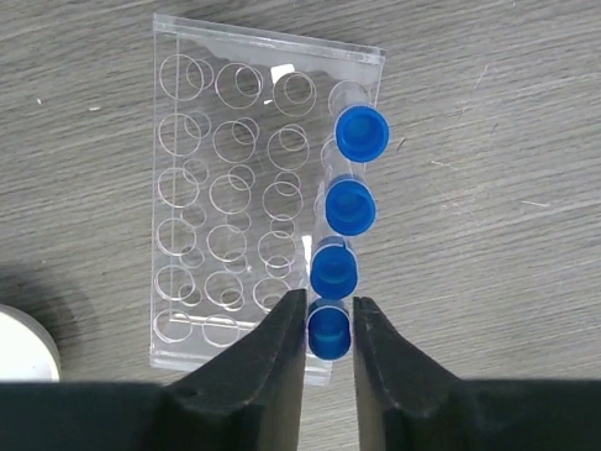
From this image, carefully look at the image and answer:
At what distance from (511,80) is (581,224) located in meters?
0.073

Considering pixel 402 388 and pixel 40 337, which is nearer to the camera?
pixel 402 388

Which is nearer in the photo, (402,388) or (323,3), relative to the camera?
(402,388)

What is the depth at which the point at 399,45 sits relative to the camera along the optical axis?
0.190 m

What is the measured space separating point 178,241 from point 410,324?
114 mm

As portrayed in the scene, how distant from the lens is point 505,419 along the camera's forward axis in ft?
0.103

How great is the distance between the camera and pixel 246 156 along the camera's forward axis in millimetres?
205

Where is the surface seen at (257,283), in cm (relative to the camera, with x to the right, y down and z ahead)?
(-1.9, 2.7, 22.3)

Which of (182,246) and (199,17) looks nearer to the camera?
(199,17)

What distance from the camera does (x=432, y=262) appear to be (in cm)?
21.7

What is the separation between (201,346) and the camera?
0.234 metres

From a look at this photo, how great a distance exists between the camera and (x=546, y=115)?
195 millimetres

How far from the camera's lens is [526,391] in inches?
1.29

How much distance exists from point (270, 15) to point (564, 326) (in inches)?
7.65

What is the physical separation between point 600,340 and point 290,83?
193 mm

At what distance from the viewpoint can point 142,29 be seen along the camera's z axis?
19.3 cm

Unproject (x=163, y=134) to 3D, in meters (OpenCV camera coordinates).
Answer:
(-0.056, -0.037, 0.205)
